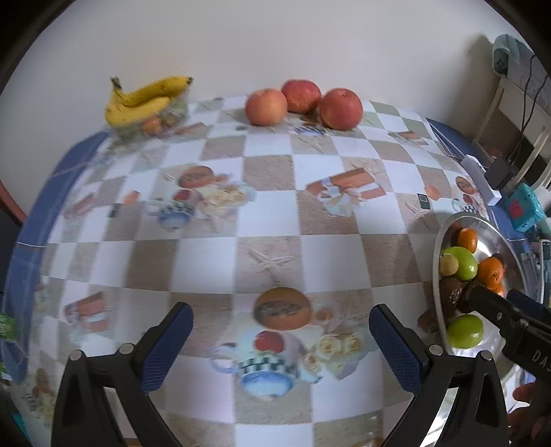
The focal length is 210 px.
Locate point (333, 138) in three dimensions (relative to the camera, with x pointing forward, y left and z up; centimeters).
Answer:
(30.1, -8.6, 16.6)

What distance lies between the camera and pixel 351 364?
0.514ft

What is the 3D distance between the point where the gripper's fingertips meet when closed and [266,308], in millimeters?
59

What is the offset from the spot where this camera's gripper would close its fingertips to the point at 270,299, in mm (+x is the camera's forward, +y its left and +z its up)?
(57, 7, -17)

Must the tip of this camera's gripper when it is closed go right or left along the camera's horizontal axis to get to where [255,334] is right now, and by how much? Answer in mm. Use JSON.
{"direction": "left", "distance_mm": 21}

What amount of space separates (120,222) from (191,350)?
0.197 m

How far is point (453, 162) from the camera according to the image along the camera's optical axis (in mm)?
294

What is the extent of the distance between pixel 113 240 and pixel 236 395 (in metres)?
0.236

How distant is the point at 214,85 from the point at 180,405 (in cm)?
55.7

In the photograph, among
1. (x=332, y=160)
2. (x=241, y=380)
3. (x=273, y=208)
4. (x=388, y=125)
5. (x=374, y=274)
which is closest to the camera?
(x=241, y=380)

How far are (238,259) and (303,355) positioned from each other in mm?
109

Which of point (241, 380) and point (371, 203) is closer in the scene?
point (241, 380)

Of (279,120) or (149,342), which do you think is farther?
(279,120)

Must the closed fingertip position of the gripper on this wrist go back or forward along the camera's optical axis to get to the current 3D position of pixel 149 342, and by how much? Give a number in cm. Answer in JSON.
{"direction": "back", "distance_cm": 6.2}

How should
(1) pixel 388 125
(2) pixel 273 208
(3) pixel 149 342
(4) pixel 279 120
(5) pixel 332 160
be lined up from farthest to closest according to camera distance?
(1) pixel 388 125, (4) pixel 279 120, (5) pixel 332 160, (2) pixel 273 208, (3) pixel 149 342

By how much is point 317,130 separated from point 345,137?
48 millimetres

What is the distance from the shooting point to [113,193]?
0.253 m

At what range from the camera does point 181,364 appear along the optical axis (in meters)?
0.153

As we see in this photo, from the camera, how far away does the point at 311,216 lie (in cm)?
23.1

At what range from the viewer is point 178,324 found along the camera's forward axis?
0.090 meters

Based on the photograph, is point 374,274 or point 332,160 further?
point 332,160

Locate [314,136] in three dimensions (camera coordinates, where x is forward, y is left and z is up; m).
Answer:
(0.300, -0.055, 0.166)

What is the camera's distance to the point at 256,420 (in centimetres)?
13.1

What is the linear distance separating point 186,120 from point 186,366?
0.427 meters

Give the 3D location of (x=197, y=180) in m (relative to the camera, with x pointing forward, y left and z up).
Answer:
(0.257, 0.108, 0.082)

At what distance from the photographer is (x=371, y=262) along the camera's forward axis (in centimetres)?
20.5

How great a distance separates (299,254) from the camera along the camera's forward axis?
0.209 meters
